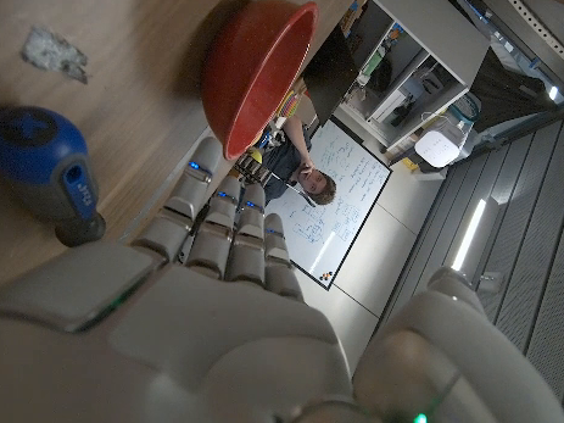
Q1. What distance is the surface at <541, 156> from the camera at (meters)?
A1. 1.877 m

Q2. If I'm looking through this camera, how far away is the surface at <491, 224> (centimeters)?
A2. 191.4 cm

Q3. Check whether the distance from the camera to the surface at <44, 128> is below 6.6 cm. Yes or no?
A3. No

